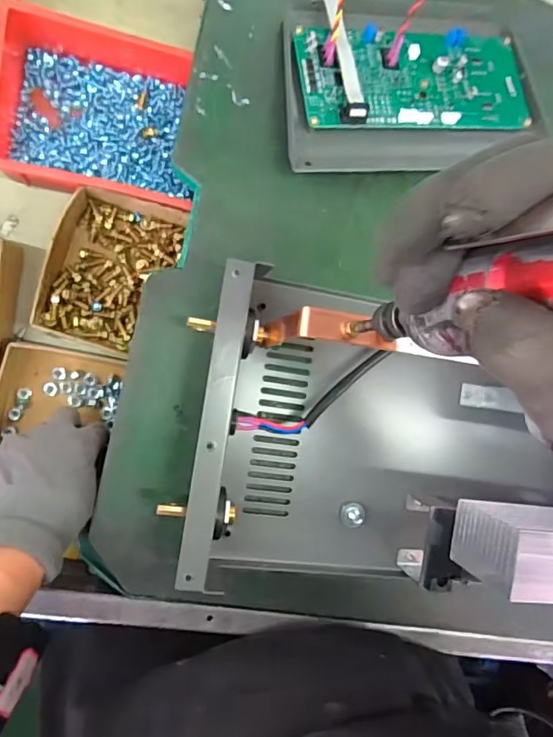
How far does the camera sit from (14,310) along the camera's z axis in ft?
1.461

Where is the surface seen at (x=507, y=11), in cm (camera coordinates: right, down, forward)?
(21.5, -33.3, 46.1)

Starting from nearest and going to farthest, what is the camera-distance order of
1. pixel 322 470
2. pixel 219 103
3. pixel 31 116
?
pixel 219 103, pixel 31 116, pixel 322 470

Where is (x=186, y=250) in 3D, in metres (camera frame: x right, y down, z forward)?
(-0.073, -0.096, 0.401)

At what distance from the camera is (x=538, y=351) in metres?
0.132

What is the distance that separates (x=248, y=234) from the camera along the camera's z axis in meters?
0.407

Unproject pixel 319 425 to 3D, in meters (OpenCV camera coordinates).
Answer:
(0.055, 0.072, 0.628)

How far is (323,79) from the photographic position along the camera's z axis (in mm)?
389

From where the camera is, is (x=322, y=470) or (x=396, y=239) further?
(x=322, y=470)

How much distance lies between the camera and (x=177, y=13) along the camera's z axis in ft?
1.557

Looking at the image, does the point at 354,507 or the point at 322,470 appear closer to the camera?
the point at 354,507

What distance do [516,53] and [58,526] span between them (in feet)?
1.800

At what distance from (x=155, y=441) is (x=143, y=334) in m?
0.086

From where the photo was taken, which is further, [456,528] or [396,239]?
[456,528]

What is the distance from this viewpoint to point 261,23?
1.336ft

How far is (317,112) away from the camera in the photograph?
1.259 ft

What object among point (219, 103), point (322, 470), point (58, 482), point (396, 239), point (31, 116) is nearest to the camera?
point (396, 239)

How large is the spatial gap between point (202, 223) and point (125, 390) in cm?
14.8

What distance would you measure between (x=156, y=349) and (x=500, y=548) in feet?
0.940

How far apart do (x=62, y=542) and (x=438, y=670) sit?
1.005ft

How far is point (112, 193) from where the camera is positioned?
437mm

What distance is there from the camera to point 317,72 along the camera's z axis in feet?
1.279

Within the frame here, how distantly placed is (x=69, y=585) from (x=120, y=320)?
23.5 centimetres
